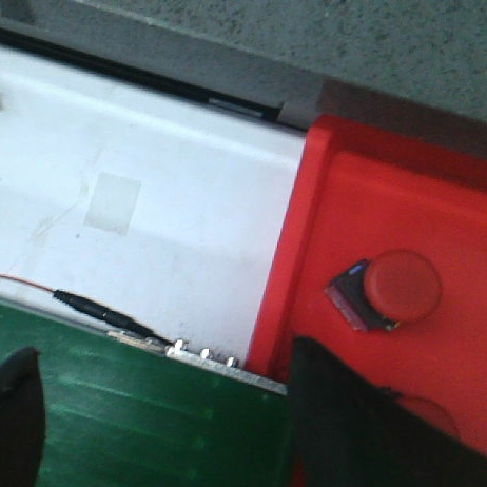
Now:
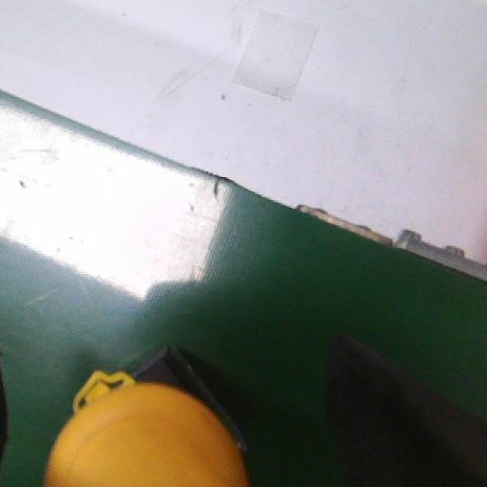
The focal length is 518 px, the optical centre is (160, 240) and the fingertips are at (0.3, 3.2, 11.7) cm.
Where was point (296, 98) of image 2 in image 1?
[129, 234]
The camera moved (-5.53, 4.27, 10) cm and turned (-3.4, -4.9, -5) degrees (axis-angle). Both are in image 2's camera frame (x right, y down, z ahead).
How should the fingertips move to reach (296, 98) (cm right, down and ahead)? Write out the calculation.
Same point in image 1: (129, 234)
Lens distortion: small
Without the rotation = (129, 234) rotated by (3.4, 4.9, 5) degrees = (175, 202)
Shift in x = 175 - 296 = -121 px
Pixels from centre = 175 - 160 = 15 px
Depth = (focal length * move right - pixels from centre * move ahead) / shift = (518 * (-5.53) - 15 * 10) / (-121) = (-2864.54 - 150) / (-121) = -3014.54 / (-121) = 24.9 cm
Right of the camera = (x - centre x) * depth / focal length = (296 - 160) * 24.9 / 518 = 6.5 cm
Down from the camera = (y - centre y) * depth / focal length = (98 - 240) * 24.9 / 518 = -6.8 cm
From the fingertips = (right, down, depth) - fingertips = (6.5, -6.8, 24.9) - (0.3, 3.2, 11.7) = (6.2, -10.0, 13.2) cm
Is that point where the fingertips would close? no
